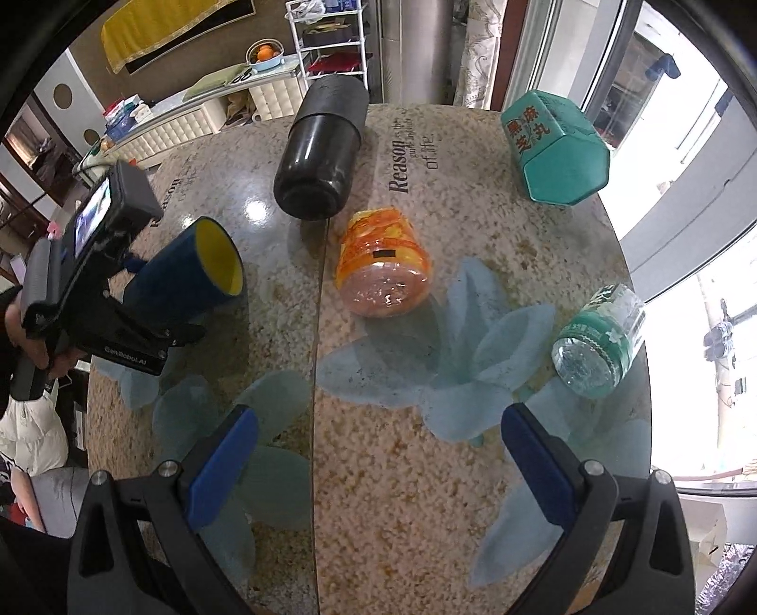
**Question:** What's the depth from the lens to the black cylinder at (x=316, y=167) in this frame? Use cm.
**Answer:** about 20.8 cm

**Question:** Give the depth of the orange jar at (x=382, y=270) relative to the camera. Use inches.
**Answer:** about 6.8 in

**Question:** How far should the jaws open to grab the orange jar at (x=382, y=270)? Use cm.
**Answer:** about 6.0 cm

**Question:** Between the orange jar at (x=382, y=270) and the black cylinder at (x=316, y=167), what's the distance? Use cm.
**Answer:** about 11.3 cm

